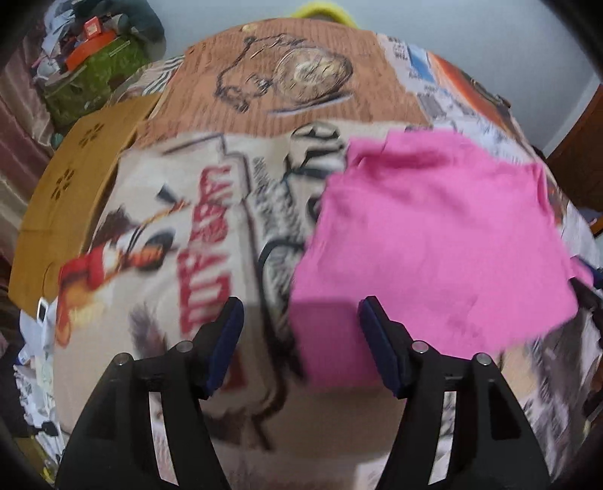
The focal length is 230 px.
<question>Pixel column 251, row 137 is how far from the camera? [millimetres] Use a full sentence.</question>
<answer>Pixel column 251, row 137 appears at a camera distance of 275 millimetres.</answer>
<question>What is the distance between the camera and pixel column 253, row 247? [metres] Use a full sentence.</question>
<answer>Measured from the camera, pixel column 253, row 247 is 0.164 metres away.</answer>
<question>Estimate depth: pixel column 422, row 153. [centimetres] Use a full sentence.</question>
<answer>Along the camera's viewing axis, pixel column 422, row 153 is 14.9 centimetres out.</answer>
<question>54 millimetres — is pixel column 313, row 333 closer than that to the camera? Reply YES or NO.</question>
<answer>NO</answer>
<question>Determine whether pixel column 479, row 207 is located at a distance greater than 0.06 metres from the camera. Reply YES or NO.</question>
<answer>YES</answer>
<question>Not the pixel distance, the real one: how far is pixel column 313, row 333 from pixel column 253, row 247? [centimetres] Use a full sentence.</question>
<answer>A straight line from pixel column 313, row 333 to pixel column 253, row 247 would be 7.8 centimetres long.</answer>
